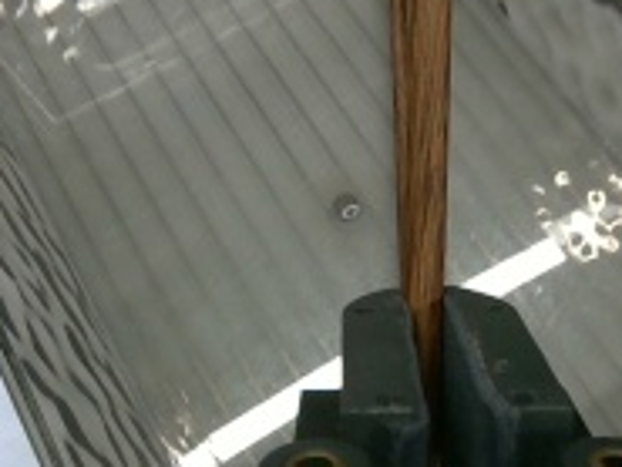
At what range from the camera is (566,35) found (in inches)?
7.80

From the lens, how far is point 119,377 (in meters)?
0.193

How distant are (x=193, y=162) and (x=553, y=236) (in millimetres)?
105

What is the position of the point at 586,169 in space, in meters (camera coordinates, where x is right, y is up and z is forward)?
(0.078, 0.018, 0.204)

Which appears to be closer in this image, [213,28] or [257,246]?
[257,246]

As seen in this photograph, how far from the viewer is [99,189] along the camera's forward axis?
21.9cm

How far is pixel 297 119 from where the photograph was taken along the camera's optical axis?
221 mm

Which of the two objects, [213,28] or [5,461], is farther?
[213,28]

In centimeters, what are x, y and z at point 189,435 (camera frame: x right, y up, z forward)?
(-3.1, -5.2, 18.7)

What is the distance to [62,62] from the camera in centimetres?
23.9

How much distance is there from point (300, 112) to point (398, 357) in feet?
0.496

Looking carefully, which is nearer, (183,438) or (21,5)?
(183,438)

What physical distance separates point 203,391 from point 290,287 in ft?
0.119

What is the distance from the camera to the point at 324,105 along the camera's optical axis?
0.730 feet

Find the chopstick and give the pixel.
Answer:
[425,99]

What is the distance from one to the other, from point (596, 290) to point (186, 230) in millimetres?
114

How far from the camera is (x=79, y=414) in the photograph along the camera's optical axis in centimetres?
13.8

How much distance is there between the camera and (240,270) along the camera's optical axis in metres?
0.204

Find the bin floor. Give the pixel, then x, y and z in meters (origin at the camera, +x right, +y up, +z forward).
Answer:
(206, 233), at (-0.029, 0.000, 0.210)
